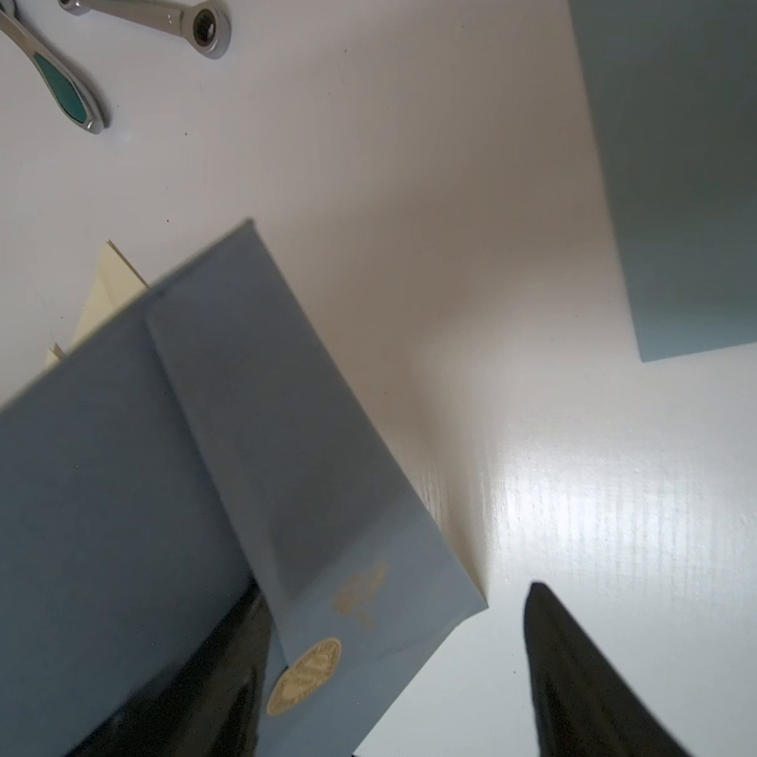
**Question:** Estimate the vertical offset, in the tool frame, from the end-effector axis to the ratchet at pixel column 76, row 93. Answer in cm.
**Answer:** 11.6 centimetres up

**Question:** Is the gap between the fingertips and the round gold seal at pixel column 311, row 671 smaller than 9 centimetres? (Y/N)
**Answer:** Y

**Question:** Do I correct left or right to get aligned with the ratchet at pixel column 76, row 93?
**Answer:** Left

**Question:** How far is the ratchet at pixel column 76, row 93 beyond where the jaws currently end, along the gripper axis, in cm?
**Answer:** 25.5 centimetres

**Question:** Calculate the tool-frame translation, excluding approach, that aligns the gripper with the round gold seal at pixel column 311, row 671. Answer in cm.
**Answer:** 2.2 centimetres left, 3.0 centimetres down

